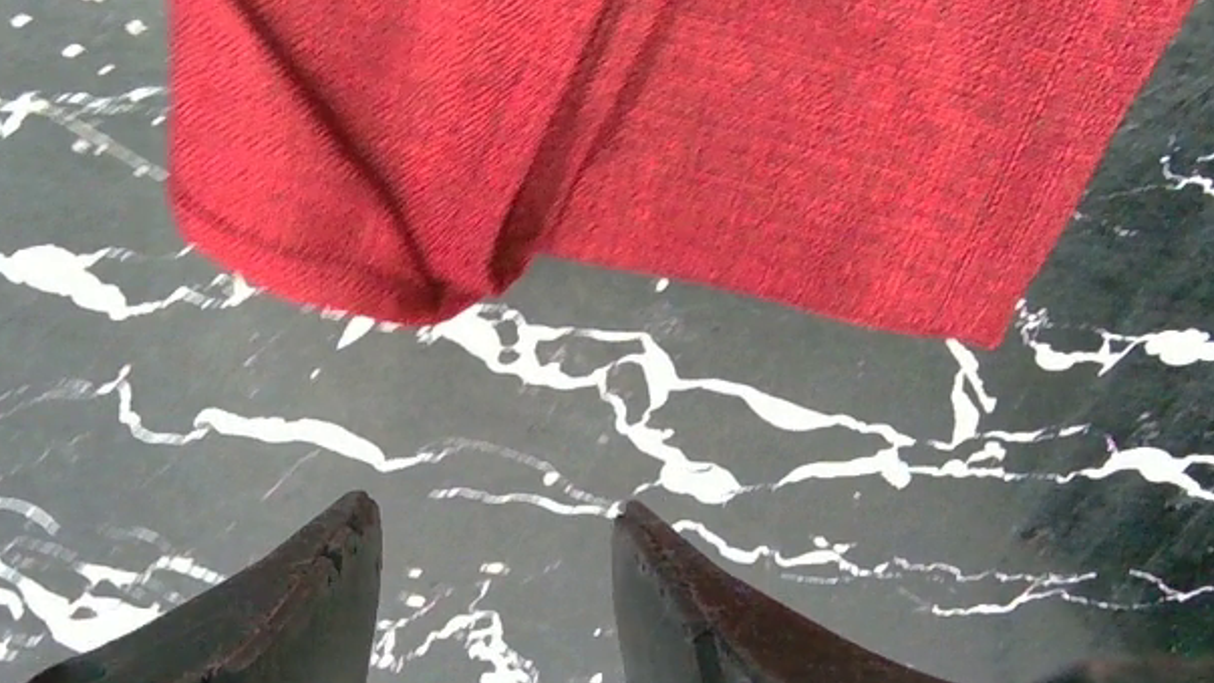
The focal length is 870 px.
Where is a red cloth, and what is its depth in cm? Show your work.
Location: (786, 107)
Edge pixels: (170, 129), (1112, 129)
Apparent span = 1112 − 170 = 942 px
Physical span ≈ 17.4 cm
Depth = focal length × physical span / apparent span = 870 × 17.4 / 942 = 16.1 cm
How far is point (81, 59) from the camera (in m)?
0.173
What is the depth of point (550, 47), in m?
0.154
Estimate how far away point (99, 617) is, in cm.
27.4
